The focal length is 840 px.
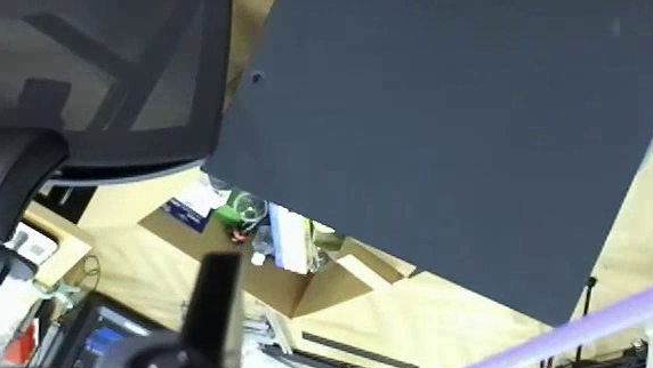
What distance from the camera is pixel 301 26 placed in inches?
35.32

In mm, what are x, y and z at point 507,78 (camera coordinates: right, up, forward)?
(194, 114, 906)

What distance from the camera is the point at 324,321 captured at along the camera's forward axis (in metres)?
3.288

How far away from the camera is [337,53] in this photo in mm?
899

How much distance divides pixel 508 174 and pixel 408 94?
0.139 m

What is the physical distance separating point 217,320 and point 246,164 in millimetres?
766

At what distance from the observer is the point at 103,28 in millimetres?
1000

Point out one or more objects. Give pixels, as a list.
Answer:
- purple hanger (642, 306)

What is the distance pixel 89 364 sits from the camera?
3.646 m

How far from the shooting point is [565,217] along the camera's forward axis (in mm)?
908

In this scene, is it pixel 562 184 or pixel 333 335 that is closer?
pixel 562 184

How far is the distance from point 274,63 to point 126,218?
1.315 meters

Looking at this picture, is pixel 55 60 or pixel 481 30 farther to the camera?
pixel 55 60

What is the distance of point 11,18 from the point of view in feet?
3.346

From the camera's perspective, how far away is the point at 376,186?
0.901 metres

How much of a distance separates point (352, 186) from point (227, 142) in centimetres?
14.1

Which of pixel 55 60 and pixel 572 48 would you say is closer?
pixel 572 48

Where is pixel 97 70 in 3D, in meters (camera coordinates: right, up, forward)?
(-0.267, 0.132, 0.972)
